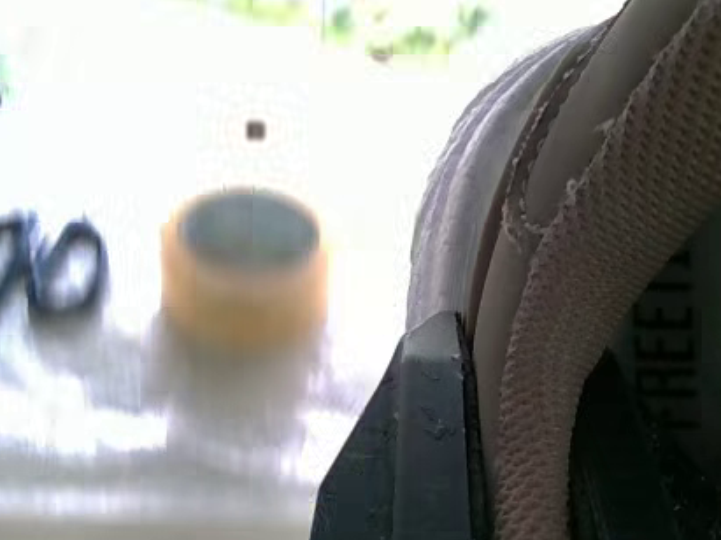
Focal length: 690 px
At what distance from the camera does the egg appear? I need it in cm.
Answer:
Egg not visible
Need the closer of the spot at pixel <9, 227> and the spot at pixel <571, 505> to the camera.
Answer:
The spot at pixel <571, 505>
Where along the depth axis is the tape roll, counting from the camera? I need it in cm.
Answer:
38.1 cm
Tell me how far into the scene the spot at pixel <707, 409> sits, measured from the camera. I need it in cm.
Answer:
9.7 cm
